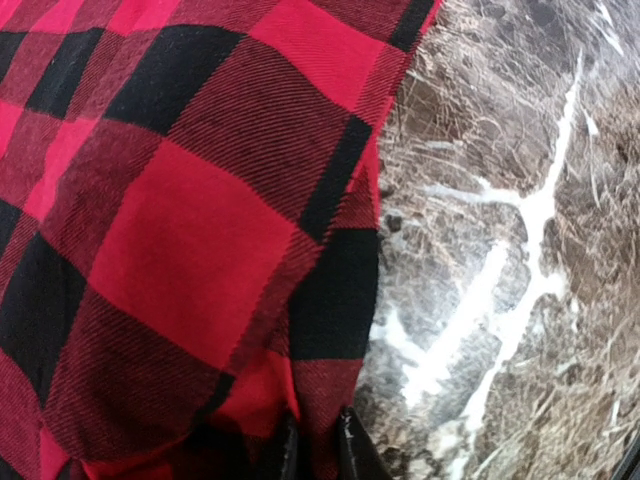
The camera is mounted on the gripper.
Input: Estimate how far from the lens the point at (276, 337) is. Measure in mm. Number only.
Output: 86
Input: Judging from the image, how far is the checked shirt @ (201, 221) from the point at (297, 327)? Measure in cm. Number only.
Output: 3.7
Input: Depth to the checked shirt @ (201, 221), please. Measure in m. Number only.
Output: 0.073
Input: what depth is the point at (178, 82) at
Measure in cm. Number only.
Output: 7.6
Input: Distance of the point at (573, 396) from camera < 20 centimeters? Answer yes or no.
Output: Yes
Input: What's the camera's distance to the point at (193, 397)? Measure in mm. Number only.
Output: 73
